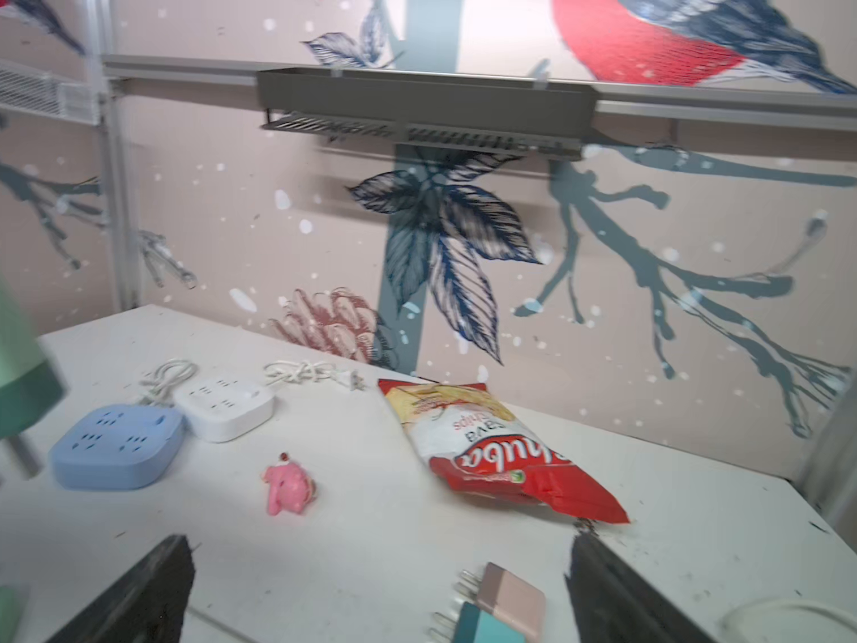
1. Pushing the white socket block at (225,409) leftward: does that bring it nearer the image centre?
No.
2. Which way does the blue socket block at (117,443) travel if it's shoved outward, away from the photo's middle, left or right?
Left.
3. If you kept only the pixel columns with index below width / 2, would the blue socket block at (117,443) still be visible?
Yes.
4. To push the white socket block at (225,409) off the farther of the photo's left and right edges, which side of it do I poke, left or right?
Left.
